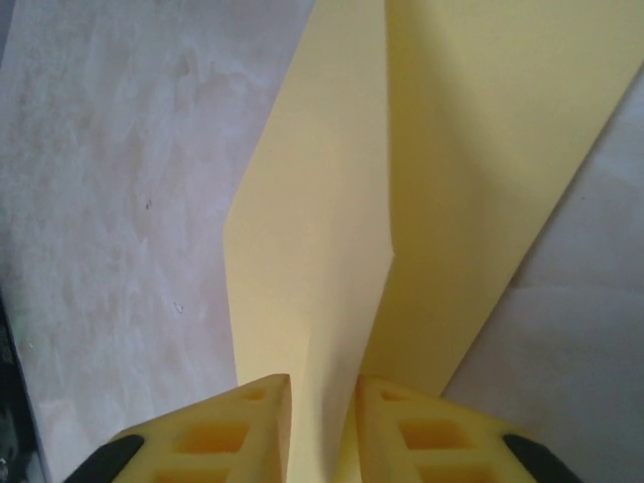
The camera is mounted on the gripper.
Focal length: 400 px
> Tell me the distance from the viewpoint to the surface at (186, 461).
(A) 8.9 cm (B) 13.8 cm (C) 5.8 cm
(C)
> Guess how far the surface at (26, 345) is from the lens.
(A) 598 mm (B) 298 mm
(B)
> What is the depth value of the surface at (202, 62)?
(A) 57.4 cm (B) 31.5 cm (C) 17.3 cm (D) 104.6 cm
(C)
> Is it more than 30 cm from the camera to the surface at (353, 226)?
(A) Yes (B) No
(B)
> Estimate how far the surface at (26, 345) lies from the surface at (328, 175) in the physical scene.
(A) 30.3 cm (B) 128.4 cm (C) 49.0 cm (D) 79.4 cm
(A)
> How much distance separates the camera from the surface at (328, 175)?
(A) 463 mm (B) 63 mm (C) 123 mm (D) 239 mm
(C)
